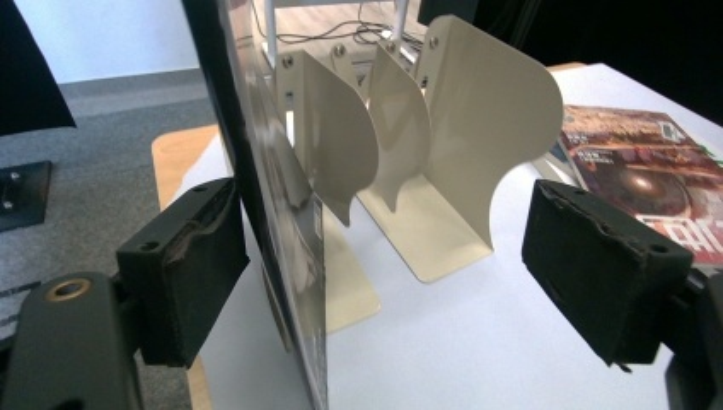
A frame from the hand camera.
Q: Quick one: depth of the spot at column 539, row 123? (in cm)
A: 27.0 cm.
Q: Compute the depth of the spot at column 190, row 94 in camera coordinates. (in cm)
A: 163.8 cm.
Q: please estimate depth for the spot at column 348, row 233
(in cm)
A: 35.6 cm.
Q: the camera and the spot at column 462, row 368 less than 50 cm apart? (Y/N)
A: Y.
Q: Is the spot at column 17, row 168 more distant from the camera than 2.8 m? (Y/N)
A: N.
